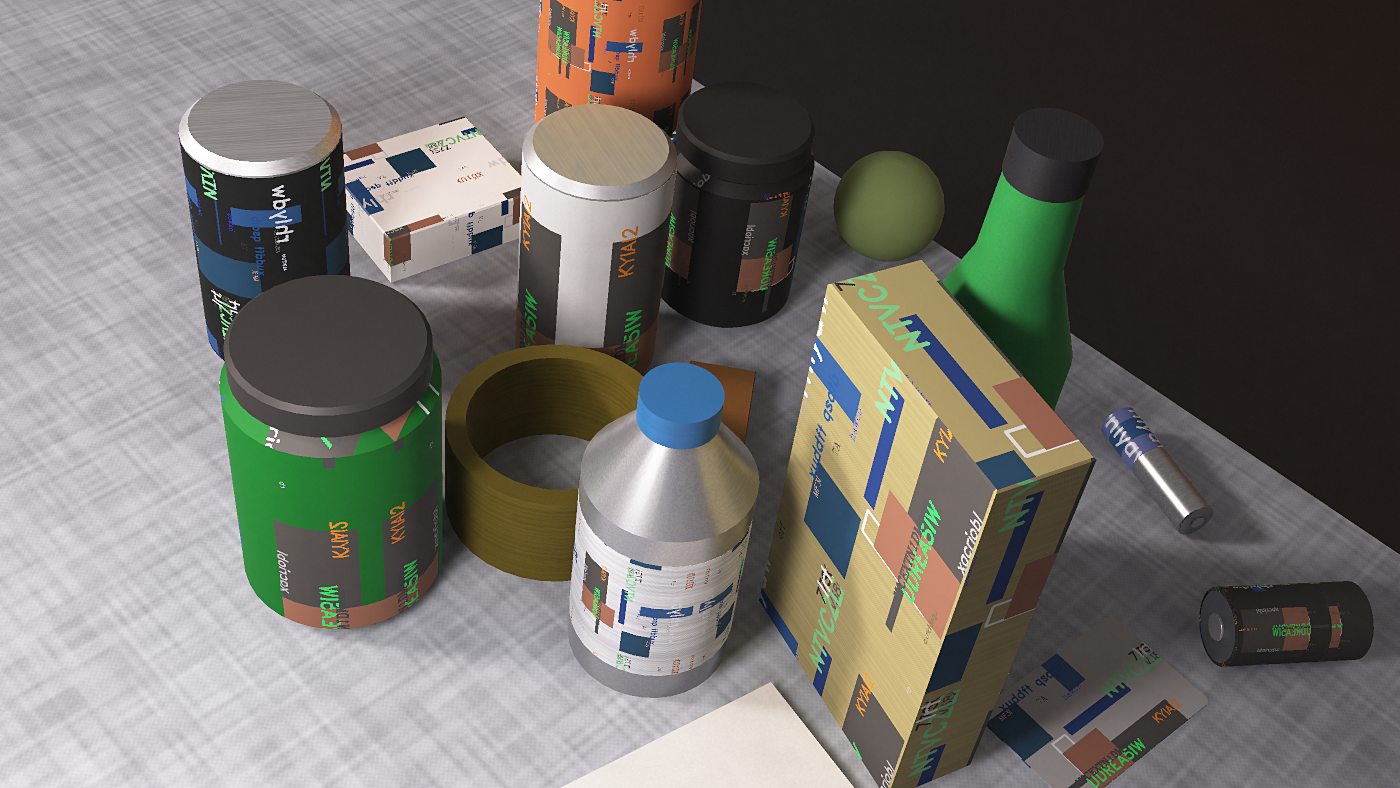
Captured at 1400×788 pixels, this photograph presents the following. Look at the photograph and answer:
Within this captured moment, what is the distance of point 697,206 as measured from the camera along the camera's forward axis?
2.430ft

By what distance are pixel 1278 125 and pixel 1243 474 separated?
150.6 cm

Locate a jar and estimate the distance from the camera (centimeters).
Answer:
(737, 203), 73.2 centimeters

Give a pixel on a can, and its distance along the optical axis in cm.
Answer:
(262, 193), 65.8 cm

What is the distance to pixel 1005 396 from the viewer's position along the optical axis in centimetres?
52.1

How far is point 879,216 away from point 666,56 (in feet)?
0.45

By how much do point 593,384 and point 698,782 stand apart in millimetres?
185

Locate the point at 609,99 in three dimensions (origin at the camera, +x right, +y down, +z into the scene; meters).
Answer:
(-0.042, -0.138, 0.756)

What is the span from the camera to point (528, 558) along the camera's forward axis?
661 mm

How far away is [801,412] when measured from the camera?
1.951 ft

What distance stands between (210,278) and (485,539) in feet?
0.56

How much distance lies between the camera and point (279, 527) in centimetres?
59.7

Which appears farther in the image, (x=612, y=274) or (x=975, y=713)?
(x=612, y=274)

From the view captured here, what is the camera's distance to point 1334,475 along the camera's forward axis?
166.8cm

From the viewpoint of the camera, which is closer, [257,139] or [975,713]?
[975,713]

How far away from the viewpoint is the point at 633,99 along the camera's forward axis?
0.76 meters

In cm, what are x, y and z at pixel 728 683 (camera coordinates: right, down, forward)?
(1.1, 11.6, 64.4)

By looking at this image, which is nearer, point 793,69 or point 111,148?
point 111,148

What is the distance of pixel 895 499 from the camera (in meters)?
0.55
